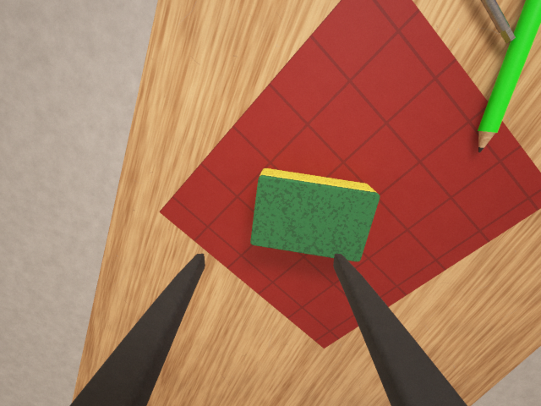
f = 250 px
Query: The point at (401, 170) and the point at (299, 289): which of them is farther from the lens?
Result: The point at (299, 289).
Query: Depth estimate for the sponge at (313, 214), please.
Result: 21.7 cm.
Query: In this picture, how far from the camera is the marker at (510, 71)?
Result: 19.0 cm.
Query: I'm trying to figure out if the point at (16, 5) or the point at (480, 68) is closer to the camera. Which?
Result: The point at (480, 68).
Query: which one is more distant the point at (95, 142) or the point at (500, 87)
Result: The point at (95, 142).
